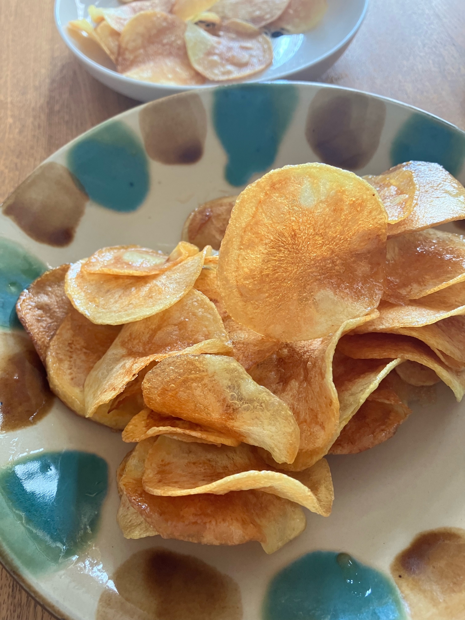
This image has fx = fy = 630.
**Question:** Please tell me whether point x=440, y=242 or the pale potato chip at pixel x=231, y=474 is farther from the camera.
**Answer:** For point x=440, y=242 versus the pale potato chip at pixel x=231, y=474, the deeper object is point x=440, y=242.

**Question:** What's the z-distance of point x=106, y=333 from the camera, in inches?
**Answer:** Point x=106, y=333 sits 8.8 in from the camera.

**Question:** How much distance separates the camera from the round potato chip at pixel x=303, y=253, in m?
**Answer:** The depth of the round potato chip at pixel x=303, y=253 is 0.202 m.

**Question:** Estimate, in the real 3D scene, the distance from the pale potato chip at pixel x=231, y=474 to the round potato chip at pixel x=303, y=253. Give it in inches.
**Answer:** The round potato chip at pixel x=303, y=253 lies at a distance from the pale potato chip at pixel x=231, y=474 of about 2.9 in.

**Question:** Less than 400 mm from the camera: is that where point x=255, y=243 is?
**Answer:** Yes

